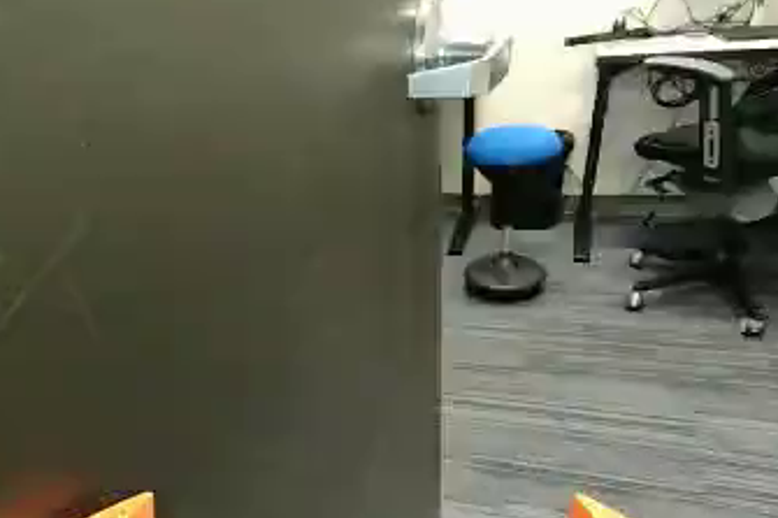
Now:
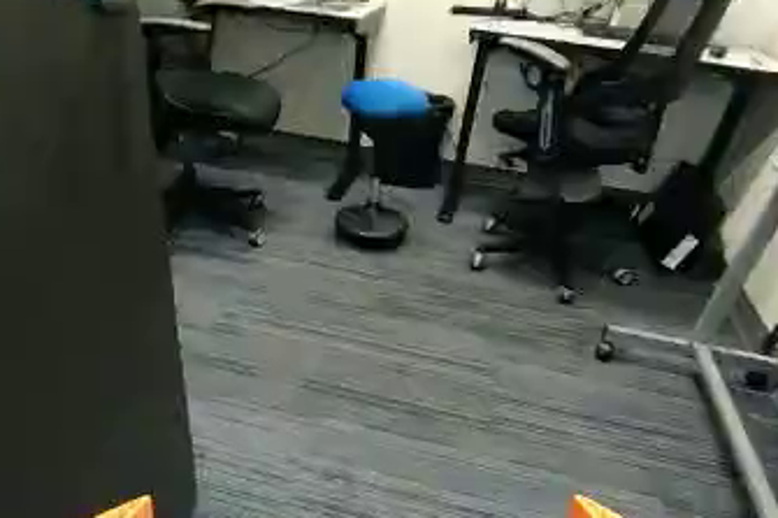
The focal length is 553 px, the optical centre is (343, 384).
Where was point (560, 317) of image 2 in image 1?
[753, 353]
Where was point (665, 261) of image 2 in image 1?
out of view
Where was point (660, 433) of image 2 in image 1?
out of view
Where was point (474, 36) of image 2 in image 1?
[601, 63]
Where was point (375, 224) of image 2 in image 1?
[510, 275]
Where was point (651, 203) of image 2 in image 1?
out of view
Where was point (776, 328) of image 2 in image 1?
out of view
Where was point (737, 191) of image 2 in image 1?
out of view
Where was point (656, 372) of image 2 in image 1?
out of view
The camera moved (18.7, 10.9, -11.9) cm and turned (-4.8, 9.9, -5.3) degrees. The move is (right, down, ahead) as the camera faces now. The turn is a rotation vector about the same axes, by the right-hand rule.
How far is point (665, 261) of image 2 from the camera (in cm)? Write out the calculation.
Same point in image 1: out of view, so can't triangulate
Estimated depth: about 234.1 cm
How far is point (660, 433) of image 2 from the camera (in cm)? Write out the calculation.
Same point in image 1: out of view, so can't triangulate
Estimated depth: about 158.2 cm
